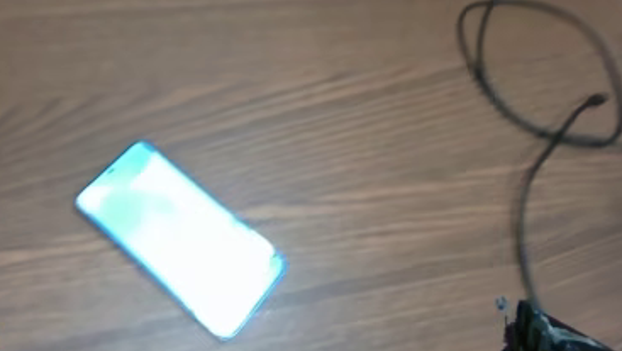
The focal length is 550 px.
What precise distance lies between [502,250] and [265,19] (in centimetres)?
30.6

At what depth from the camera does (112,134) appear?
0.44 metres

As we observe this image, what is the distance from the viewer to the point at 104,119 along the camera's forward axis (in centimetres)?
44.3

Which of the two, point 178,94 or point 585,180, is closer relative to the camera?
point 178,94

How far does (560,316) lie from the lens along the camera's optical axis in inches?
19.77

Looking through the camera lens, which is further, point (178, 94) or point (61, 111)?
point (178, 94)

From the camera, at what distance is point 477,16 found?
625 millimetres

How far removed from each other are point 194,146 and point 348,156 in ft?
0.45

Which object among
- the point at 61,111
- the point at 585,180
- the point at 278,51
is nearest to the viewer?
the point at 61,111

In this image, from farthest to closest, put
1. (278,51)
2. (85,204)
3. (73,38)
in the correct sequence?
(278,51), (73,38), (85,204)

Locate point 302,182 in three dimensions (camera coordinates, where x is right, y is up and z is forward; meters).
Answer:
(-0.009, -0.005, 0.477)

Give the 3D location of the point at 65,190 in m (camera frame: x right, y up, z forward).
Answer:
(-0.191, -0.012, 0.410)

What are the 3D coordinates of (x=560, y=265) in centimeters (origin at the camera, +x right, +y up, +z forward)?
(22.0, -7.9, 52.3)

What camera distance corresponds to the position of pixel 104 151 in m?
0.43

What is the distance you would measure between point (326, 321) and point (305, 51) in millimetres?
253

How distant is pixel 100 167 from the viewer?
1.398 ft

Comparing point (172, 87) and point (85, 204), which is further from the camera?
point (172, 87)

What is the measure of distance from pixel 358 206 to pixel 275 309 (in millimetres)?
116

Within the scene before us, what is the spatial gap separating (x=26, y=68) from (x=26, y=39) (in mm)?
30

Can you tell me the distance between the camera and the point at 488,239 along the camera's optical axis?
1.675 feet

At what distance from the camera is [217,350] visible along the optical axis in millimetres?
402

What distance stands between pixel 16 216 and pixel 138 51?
7.03 inches

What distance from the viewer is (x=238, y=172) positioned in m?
0.46
